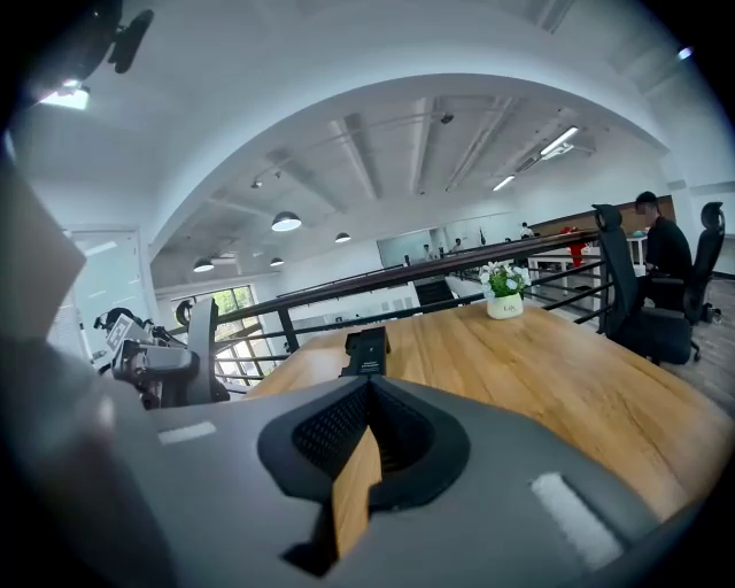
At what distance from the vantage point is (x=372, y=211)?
6.274 meters

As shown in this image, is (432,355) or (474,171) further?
(474,171)

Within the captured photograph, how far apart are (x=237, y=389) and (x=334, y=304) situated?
16.448ft

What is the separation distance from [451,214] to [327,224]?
15.850ft

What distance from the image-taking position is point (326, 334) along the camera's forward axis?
0.846 metres

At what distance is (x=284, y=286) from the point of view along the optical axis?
6.644m

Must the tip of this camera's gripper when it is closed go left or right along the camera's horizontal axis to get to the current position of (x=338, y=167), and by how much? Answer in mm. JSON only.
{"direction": "left", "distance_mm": 815}

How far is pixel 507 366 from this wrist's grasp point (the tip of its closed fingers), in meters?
0.389

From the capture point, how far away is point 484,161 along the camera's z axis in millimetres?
3715

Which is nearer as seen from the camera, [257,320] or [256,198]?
[256,198]

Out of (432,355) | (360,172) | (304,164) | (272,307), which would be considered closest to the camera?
(432,355)

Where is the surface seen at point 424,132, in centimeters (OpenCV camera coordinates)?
(109.7, -326.5, 277.0)

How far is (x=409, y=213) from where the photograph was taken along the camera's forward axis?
6.257m

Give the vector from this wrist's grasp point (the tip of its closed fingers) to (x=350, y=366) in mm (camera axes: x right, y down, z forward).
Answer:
(-44, 138, 308)

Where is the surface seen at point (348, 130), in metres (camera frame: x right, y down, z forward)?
(-0.415, -2.956, 2.516)

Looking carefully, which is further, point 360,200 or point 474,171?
point 360,200

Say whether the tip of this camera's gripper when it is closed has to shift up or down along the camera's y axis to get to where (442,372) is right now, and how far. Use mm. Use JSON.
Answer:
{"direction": "down", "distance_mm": 142}

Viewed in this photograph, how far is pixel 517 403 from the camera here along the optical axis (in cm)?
21.6

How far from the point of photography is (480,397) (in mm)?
264

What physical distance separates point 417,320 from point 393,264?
19.915 feet

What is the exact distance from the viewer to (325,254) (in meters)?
6.606

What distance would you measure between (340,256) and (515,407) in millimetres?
6694

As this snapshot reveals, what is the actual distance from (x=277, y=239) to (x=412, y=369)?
7130mm

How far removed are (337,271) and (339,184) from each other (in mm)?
3113

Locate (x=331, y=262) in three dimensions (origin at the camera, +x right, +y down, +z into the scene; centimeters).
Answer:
(-153.8, -110.1, 658.3)

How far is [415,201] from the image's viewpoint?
6.102 metres

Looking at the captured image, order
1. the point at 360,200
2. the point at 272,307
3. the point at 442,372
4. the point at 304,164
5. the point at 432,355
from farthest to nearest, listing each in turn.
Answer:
the point at 360,200 → the point at 304,164 → the point at 272,307 → the point at 432,355 → the point at 442,372
